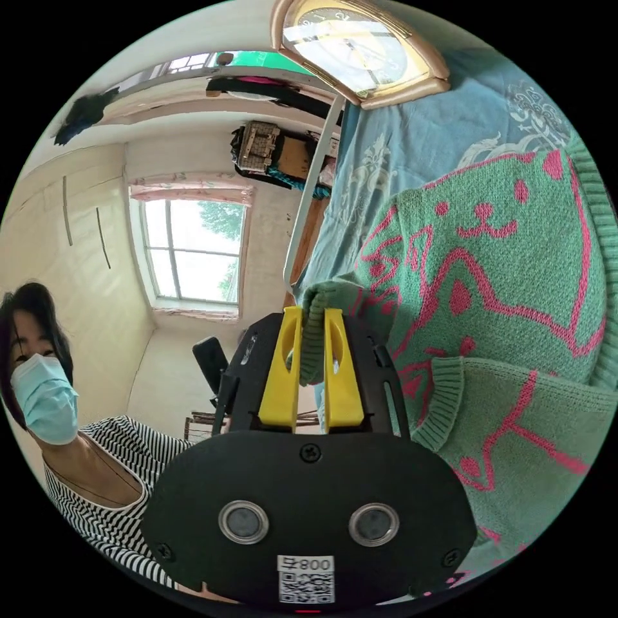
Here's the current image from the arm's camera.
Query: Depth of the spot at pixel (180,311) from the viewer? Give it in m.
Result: 3.54 meters
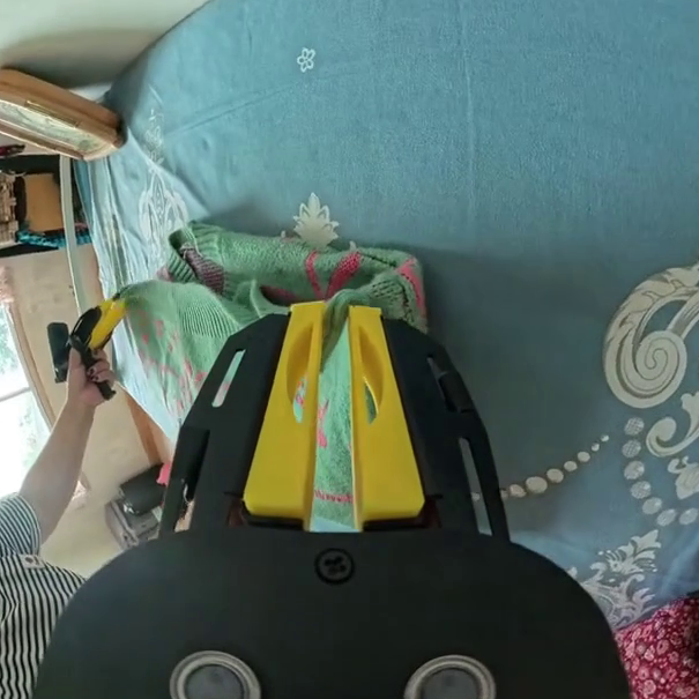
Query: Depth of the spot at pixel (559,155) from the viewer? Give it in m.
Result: 0.17 meters
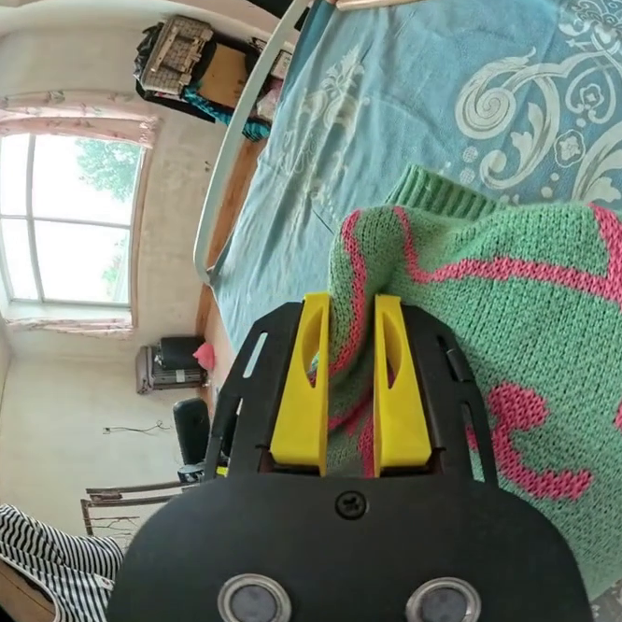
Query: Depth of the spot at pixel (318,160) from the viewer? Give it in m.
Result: 0.40 meters
